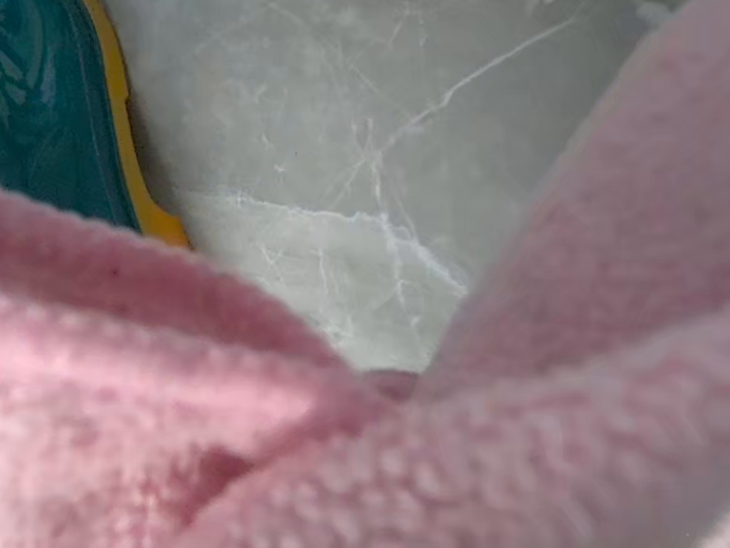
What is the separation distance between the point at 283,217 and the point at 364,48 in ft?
0.202

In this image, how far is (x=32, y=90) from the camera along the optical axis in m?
0.241

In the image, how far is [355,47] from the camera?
0.225m

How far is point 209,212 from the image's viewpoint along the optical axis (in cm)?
25.6

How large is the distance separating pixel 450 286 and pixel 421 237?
0.69 inches

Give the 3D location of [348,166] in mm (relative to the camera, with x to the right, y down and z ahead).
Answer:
(-7, -35, 227)

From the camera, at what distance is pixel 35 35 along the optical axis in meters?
0.252

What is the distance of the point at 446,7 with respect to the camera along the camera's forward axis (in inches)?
8.29

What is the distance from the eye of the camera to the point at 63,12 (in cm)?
26.2

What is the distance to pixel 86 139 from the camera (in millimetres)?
244

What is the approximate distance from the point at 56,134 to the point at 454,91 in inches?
5.94

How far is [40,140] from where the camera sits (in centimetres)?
23.4

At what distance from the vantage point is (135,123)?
0.276 m

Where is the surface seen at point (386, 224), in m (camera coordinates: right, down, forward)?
(0.006, -0.015, 0.221)

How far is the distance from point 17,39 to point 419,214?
0.182m

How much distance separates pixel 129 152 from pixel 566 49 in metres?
0.166

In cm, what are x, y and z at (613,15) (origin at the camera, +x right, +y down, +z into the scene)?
(6.4, -6.4, 19.0)
